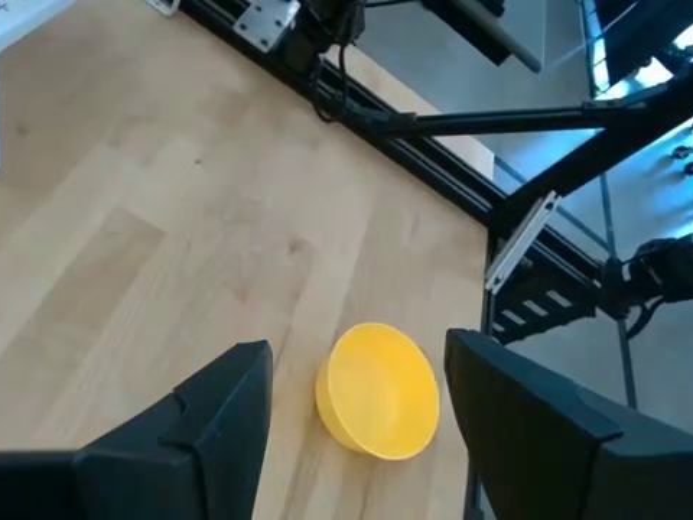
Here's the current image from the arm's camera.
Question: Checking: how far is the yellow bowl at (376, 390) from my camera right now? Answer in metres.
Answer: 0.451 metres.

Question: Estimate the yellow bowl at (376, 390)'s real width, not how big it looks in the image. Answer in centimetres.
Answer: 11.2 centimetres.

